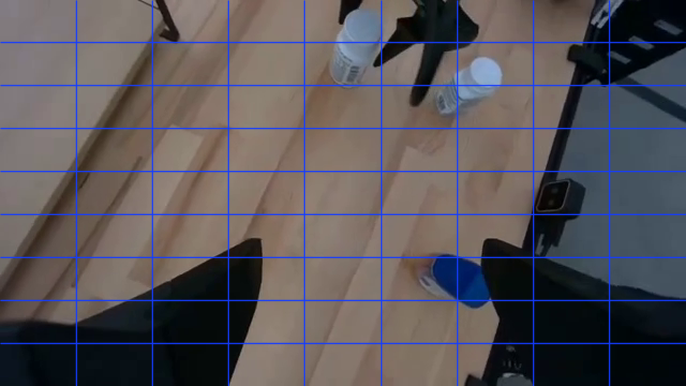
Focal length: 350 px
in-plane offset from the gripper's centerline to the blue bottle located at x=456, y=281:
0.102 m right, 0.146 m down
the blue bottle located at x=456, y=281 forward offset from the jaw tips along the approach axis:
0.206 m
